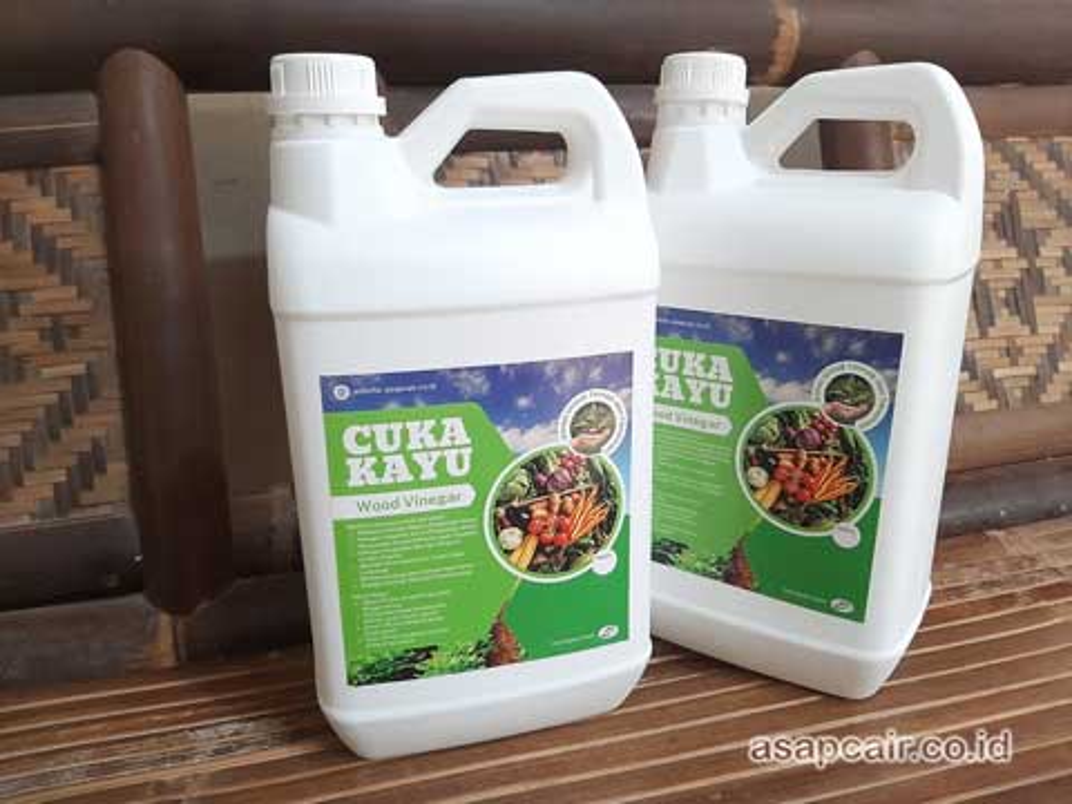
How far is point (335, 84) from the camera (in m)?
0.35
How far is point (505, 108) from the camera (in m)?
0.37
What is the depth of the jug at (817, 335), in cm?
47.6
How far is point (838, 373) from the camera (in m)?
0.42
